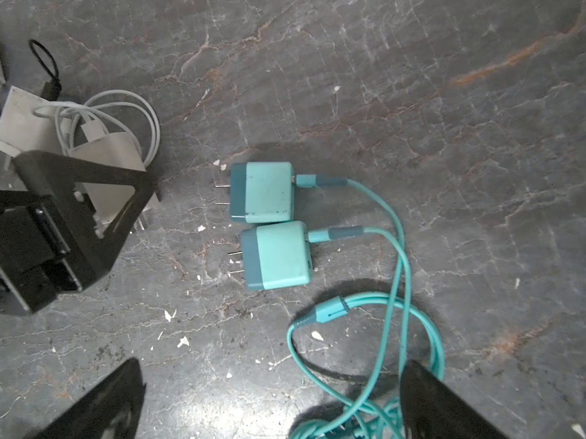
Query: Quick one: is the plug @ column 277, row 261 under 10 cm wide?
Result: Yes
